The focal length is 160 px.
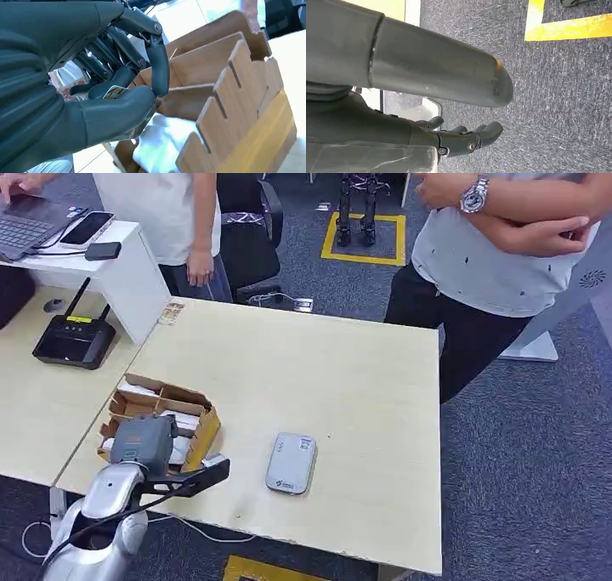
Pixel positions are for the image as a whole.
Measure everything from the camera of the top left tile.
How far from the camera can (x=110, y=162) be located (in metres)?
0.29

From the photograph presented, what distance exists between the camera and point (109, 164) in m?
0.29

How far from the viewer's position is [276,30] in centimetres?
118.6

